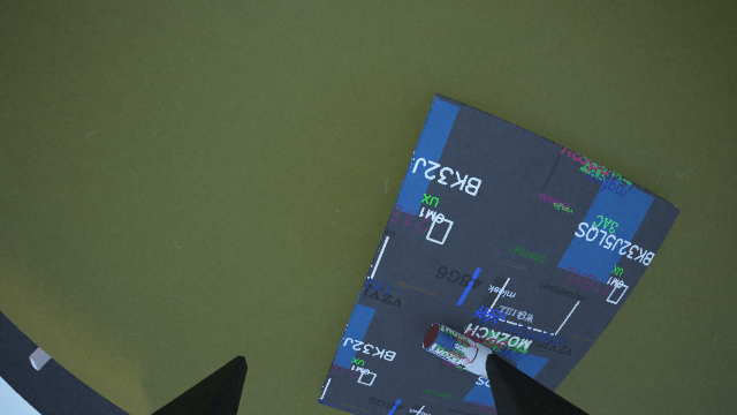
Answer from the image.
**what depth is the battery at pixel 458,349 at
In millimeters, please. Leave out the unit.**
158

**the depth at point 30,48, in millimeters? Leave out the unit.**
152

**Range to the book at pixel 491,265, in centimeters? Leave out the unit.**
15.3

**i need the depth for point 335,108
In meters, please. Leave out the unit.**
0.148

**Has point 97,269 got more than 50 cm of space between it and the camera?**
No

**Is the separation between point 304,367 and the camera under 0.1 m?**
No

